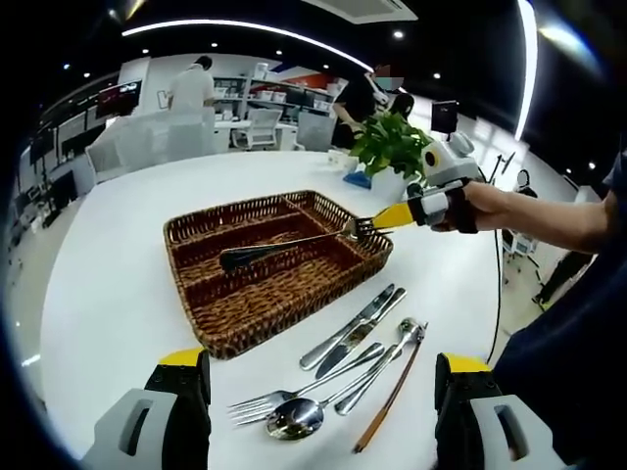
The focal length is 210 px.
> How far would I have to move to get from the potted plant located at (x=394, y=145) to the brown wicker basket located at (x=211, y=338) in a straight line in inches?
The actual distance between the potted plant located at (x=394, y=145) and the brown wicker basket located at (x=211, y=338) is close to 26.2 inches.
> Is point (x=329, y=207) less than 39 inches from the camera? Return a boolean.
true
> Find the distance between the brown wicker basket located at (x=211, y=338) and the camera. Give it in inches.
Looking through the camera, the brown wicker basket located at (x=211, y=338) is about 6.3 inches away.
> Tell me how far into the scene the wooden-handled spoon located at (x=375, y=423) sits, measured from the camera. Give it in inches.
The camera is separated from the wooden-handled spoon located at (x=375, y=423) by 6.5 inches.
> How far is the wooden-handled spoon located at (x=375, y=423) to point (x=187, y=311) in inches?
The wooden-handled spoon located at (x=375, y=423) and point (x=187, y=311) are 9.2 inches apart.
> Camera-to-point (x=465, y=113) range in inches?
From the lens, point (x=465, y=113) is about 127.3 inches away.
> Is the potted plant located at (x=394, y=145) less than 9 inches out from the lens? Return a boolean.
false
